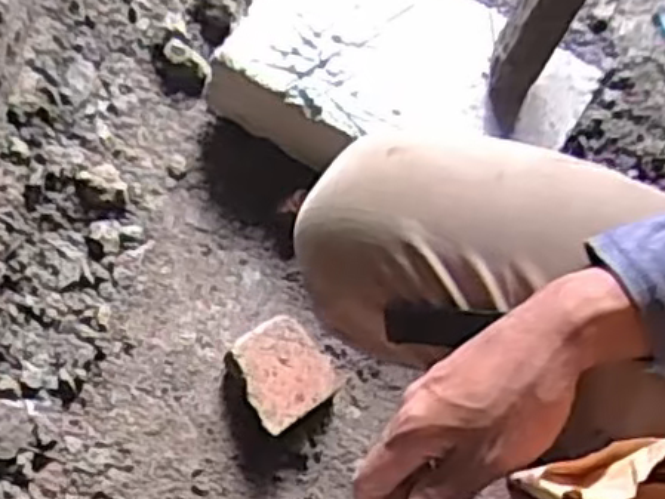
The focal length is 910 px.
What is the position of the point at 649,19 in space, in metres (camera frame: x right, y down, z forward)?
(0.328, -0.233, 1.016)

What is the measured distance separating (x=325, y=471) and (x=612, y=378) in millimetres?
388

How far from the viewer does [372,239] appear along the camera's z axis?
538mm

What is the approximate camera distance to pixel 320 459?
818 millimetres

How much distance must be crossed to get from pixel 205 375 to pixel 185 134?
27.2 cm

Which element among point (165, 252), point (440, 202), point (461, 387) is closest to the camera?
point (461, 387)

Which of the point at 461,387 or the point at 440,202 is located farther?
the point at 440,202

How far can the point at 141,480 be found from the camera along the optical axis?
31.06 inches

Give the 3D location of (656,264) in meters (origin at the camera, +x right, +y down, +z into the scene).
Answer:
(0.160, 0.009, 0.466)

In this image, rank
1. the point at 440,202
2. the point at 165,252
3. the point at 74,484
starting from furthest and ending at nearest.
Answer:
the point at 165,252, the point at 74,484, the point at 440,202

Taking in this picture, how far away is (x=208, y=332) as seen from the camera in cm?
85.8

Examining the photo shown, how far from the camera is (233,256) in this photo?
2.966 feet

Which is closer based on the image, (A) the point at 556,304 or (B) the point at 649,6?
(A) the point at 556,304

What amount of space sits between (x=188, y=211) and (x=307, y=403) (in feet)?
0.80

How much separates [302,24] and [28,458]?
0.47 metres

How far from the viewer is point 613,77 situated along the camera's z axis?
0.99 m

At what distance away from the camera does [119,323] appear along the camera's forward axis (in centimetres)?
85.0

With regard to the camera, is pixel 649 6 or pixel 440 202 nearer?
pixel 440 202

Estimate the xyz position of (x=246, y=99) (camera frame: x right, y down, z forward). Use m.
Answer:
(-0.085, -0.141, 0.905)

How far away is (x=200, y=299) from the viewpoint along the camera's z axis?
87.6 cm

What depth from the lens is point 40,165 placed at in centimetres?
88.7

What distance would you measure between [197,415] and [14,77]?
37.5cm

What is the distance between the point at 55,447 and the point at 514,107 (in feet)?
1.70
